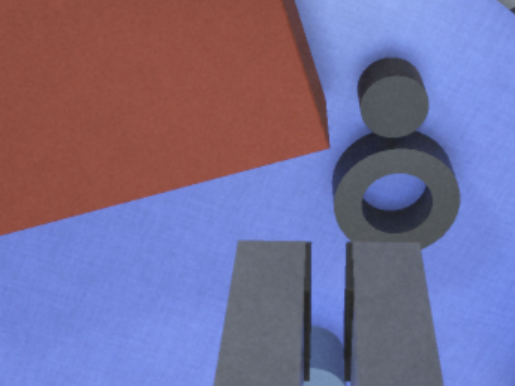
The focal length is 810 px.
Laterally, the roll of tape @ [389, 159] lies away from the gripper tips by three centimetres right.
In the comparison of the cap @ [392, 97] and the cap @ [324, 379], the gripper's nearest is the cap @ [392, 97].
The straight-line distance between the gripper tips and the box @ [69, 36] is seventeen centimetres.
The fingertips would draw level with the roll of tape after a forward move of eighteen centimetres.
